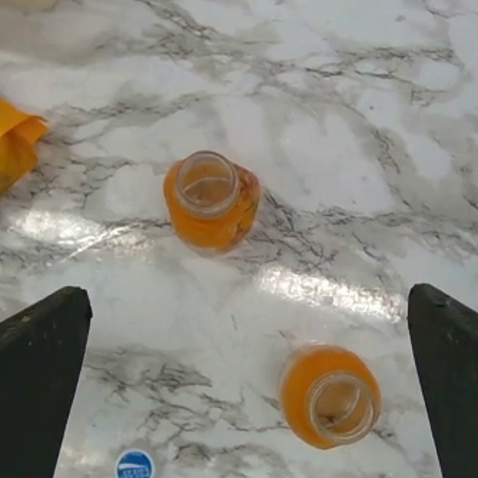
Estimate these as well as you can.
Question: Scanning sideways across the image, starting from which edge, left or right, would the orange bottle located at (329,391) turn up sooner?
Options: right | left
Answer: right

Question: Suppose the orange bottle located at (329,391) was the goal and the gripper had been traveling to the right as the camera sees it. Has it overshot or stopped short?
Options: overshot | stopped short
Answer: stopped short

